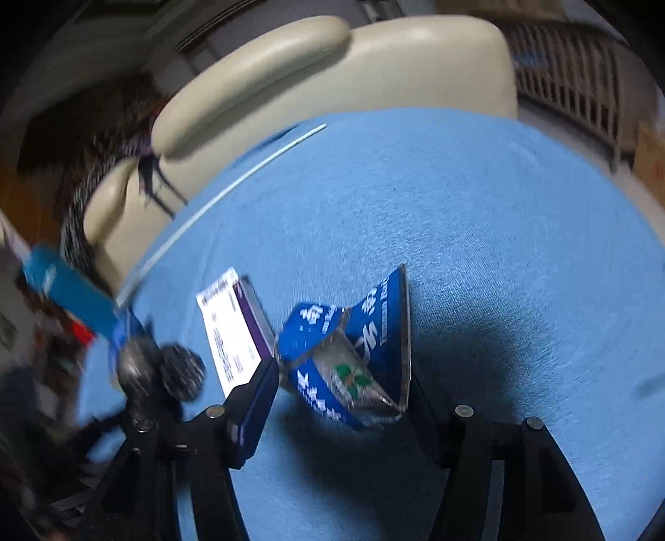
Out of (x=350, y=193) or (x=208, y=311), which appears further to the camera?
(x=350, y=193)

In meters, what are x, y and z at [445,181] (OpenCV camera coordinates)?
(0.094, -0.095, 0.190)

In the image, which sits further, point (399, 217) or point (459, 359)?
point (399, 217)

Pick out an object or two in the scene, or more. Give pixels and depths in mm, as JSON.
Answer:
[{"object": "tabletop", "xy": [478, 233], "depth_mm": 149}]

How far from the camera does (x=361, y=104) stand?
1.332 feet

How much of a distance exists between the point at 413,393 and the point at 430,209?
0.140 meters

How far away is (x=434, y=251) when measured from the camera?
0.157 meters

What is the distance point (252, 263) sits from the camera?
235 millimetres

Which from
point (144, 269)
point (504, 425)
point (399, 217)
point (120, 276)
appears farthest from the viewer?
point (120, 276)

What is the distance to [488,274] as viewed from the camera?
131mm

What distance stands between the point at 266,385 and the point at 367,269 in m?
0.105

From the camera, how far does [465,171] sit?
0.618 feet

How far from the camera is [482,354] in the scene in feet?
0.360

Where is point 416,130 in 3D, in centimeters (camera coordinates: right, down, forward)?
(10.3, -20.6, 26.8)

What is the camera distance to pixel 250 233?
0.890ft

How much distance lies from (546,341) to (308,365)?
121mm

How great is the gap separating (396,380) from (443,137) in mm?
270

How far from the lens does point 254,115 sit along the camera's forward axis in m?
0.419
